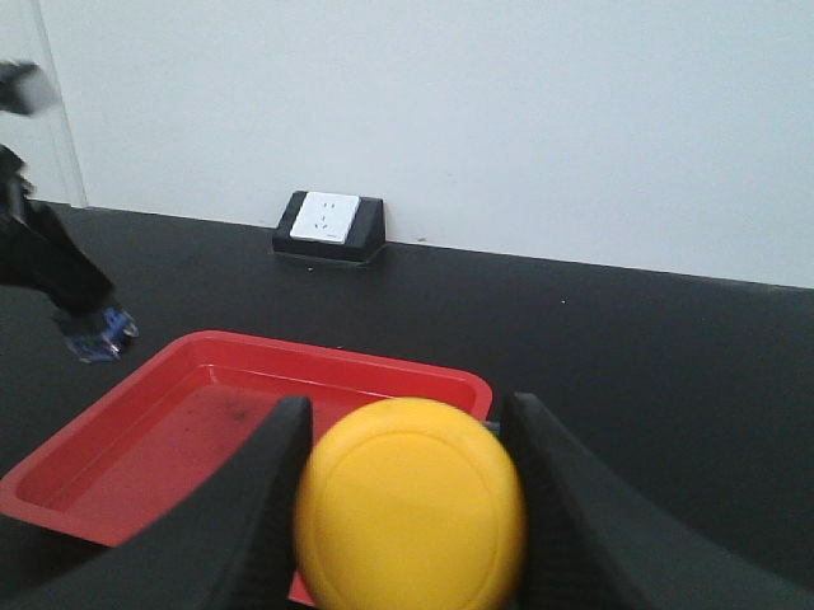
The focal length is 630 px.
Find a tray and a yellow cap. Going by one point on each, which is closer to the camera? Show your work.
Tray: pixel (162, 431), depth ≈ 56.4 cm
Yellow cap: pixel (411, 517), depth ≈ 9.5 cm
Compare the depths: 9.5 < 56.4
Closer to the camera: yellow cap
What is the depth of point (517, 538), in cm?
10.0
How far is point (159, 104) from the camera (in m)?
1.002
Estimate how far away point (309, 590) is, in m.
0.098
